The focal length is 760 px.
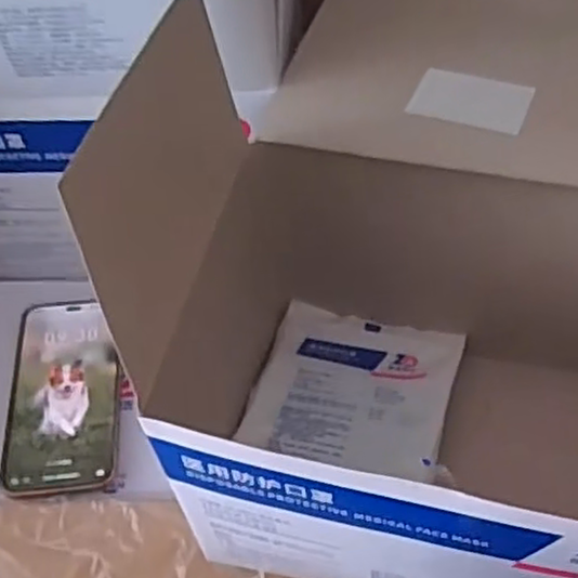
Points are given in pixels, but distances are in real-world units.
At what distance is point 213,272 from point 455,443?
8.51 inches

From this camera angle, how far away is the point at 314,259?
540mm

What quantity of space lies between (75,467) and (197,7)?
308 mm

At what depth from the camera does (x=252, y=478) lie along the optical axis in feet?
1.161

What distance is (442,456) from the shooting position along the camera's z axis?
0.514 meters

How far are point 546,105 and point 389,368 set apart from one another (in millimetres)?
200

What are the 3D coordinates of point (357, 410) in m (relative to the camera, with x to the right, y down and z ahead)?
(0.047, 0.082, 0.501)

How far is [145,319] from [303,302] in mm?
228

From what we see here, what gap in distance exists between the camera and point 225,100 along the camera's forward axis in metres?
0.429

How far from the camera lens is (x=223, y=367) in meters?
0.472

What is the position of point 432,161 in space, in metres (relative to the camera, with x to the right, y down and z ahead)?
(0.088, -0.076, 0.466)

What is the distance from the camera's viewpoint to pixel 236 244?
454 mm

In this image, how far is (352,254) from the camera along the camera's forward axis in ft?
1.757

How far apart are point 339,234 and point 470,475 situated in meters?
0.191

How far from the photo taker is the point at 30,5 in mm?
450

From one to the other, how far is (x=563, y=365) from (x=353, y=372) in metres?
0.149

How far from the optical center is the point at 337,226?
522 millimetres

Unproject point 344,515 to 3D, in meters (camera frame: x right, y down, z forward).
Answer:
(0.027, 0.108, 0.350)
